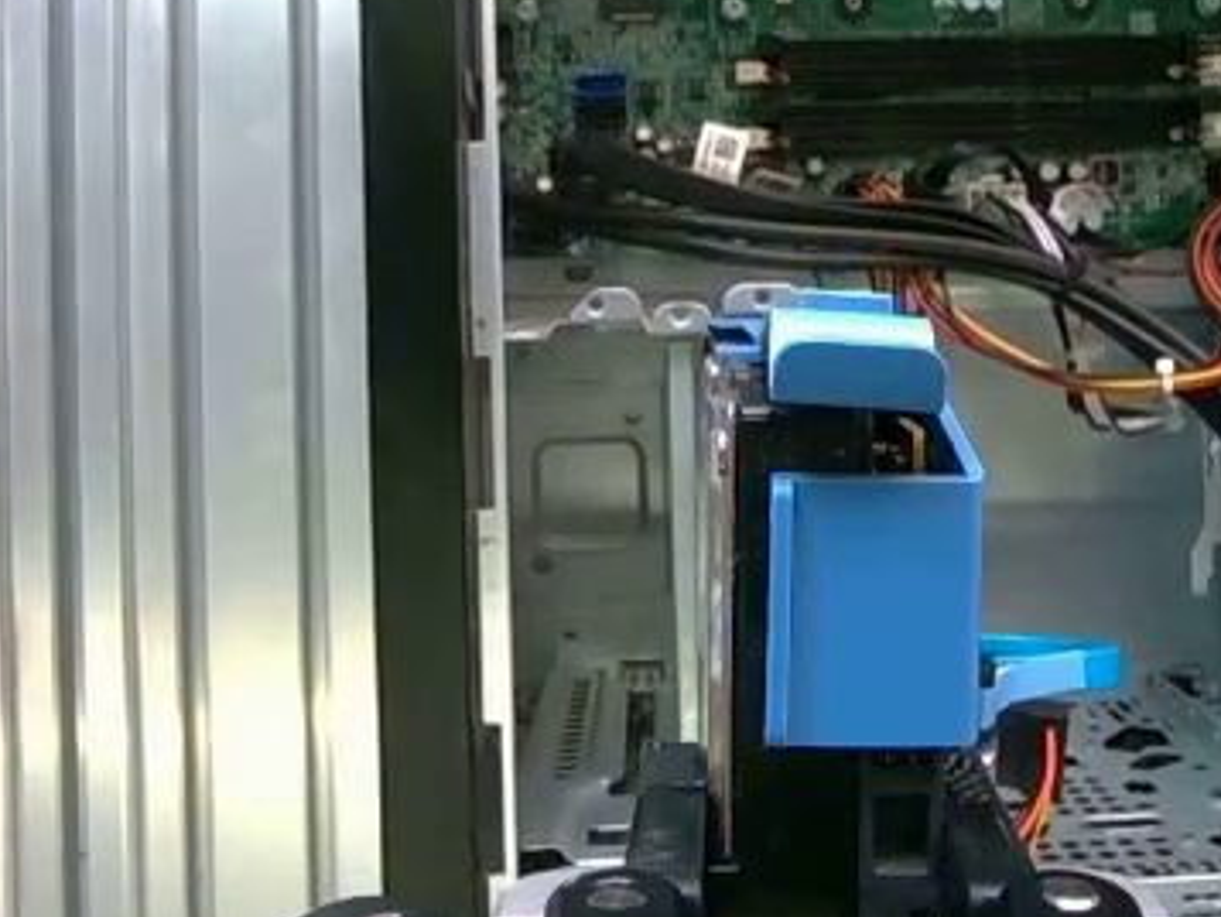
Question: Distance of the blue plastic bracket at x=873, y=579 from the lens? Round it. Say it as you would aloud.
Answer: twelve centimetres

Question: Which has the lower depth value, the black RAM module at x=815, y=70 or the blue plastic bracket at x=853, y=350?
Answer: the blue plastic bracket

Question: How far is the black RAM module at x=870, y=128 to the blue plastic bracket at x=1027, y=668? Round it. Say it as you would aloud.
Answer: twenty-one centimetres

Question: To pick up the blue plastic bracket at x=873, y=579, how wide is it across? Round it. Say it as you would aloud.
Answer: two centimetres

